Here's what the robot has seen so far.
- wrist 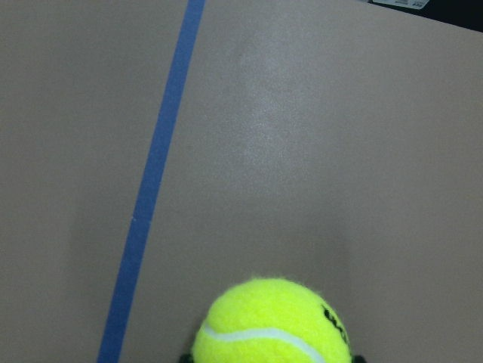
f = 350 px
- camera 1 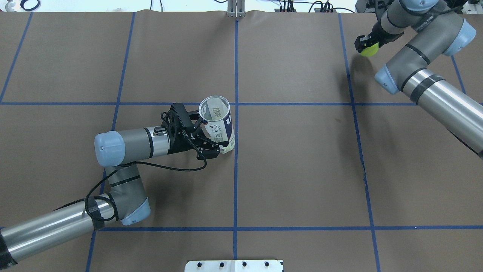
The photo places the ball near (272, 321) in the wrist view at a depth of 131 mm.
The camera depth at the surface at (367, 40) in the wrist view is 226 mm.
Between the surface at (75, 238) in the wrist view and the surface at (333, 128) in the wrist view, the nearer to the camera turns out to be the surface at (75, 238) in the wrist view.
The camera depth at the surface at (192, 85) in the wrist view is 202 mm.
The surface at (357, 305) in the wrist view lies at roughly 186 mm from the camera.
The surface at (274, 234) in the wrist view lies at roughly 190 mm from the camera.
